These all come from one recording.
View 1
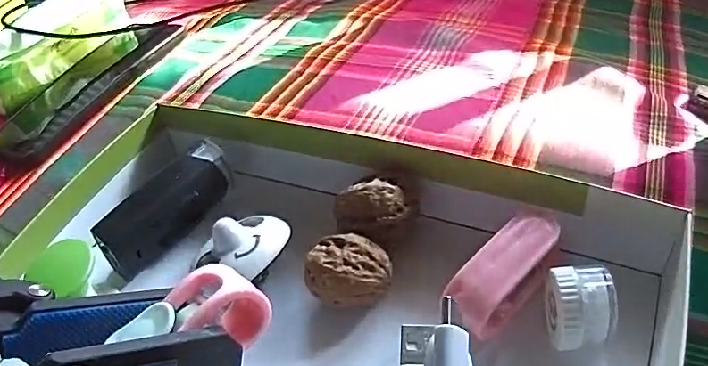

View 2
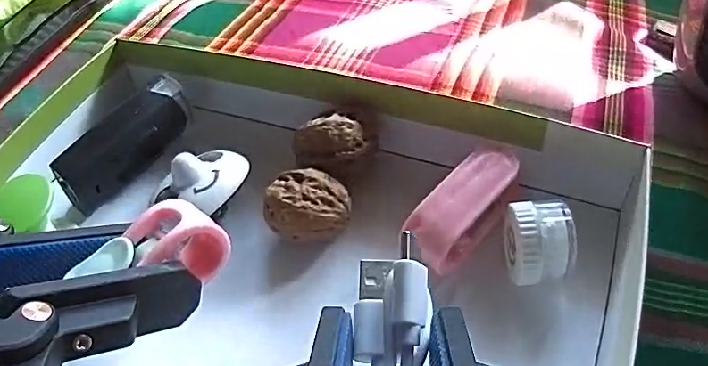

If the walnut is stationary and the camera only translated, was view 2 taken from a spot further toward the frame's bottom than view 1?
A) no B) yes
B)
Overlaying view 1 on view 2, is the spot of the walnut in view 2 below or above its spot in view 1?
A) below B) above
B)
